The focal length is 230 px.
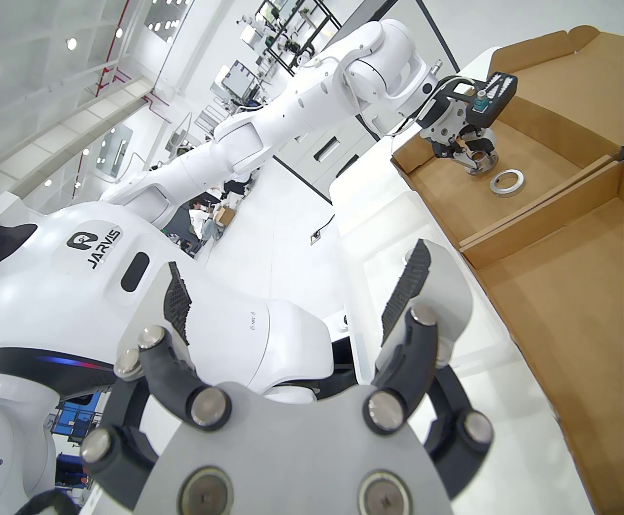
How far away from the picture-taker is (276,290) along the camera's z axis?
2355mm

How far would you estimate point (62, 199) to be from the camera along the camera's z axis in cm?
486.2

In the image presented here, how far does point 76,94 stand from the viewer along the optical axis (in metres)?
4.27

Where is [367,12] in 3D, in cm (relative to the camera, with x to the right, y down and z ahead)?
(24.4, -83.3, 76.5)

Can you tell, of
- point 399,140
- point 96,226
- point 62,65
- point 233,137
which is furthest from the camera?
point 62,65

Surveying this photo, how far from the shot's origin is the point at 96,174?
5.23 meters

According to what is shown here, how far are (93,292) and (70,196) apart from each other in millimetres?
6840

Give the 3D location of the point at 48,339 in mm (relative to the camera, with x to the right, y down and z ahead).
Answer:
(-289, 104, 258)

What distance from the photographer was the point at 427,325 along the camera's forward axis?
74mm

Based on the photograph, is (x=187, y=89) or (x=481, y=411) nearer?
(x=481, y=411)

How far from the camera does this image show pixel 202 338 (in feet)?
1.30

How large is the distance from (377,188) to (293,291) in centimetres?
154.2

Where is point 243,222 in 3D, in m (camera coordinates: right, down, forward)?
(-0.985, -0.463, 4.085)

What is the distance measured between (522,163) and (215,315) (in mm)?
614

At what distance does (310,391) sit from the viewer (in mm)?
518

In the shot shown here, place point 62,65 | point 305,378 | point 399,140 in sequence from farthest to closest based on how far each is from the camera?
point 62,65
point 399,140
point 305,378

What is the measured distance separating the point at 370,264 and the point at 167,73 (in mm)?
6443

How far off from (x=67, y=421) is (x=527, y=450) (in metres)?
5.02

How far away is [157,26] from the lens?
14.331ft

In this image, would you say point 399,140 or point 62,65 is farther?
point 62,65

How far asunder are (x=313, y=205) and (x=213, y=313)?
2169 millimetres

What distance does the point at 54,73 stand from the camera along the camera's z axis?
3569 millimetres

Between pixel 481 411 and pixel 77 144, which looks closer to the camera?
pixel 481 411
